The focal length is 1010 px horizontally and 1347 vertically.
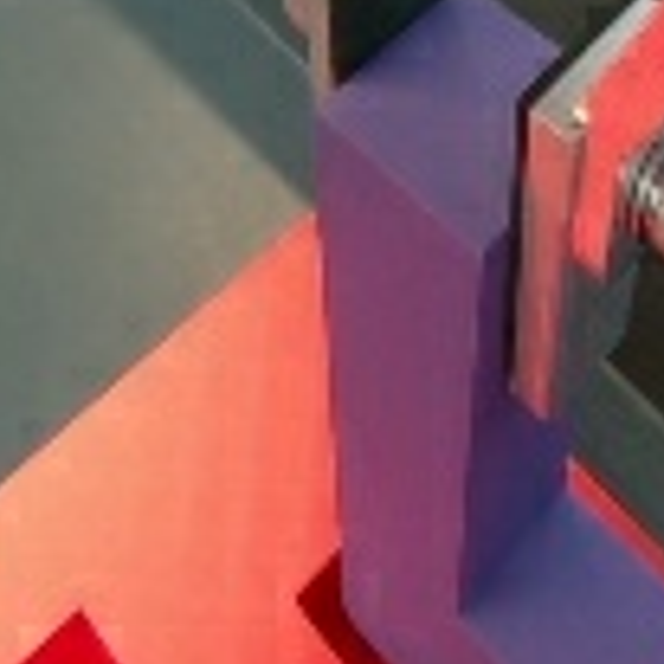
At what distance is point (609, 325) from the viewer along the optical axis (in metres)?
0.143

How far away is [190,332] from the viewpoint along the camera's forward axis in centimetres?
25.0

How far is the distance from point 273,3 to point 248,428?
17.9cm

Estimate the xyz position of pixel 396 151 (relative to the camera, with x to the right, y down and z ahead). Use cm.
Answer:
(0.9, -1.8, 13.7)

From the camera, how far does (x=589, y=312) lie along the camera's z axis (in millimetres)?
138

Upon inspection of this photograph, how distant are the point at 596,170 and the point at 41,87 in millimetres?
301

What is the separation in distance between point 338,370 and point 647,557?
0.086 m

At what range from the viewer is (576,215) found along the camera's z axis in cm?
12.1

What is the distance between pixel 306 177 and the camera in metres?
0.349

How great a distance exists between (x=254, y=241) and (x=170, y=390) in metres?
0.101

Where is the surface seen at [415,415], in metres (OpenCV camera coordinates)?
(0.013, 0.010, 0.156)

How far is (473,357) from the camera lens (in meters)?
0.138

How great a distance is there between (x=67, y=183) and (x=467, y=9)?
0.231 meters

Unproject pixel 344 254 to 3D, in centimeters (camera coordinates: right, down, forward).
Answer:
(0.2, -0.8, 15.2)

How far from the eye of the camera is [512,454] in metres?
0.163

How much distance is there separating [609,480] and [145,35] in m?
0.215

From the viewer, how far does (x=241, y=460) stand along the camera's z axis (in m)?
0.230

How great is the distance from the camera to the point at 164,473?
23.0cm
